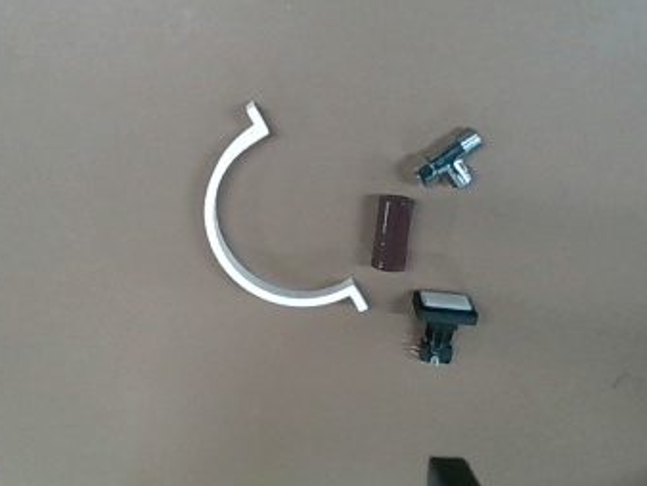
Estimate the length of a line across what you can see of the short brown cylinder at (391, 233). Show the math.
True size ~ 6.4 cm
Edges: (388, 271), (396, 195)
Size in the image = sqrt((396 - 388)**2 + (271 - 195)**2) = 76 px
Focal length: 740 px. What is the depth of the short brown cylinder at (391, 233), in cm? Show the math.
Depth = focal length * true size / size in the image = 740 * 6.4 / 76 = 62.3 cm
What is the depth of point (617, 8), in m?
0.591
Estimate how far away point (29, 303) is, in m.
0.667
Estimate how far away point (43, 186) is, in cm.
64.2
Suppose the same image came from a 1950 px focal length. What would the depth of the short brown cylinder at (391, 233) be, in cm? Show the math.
Depth = focal length * true size / size in the image = 1950 * 6.4 / 76 = 164.2 cm
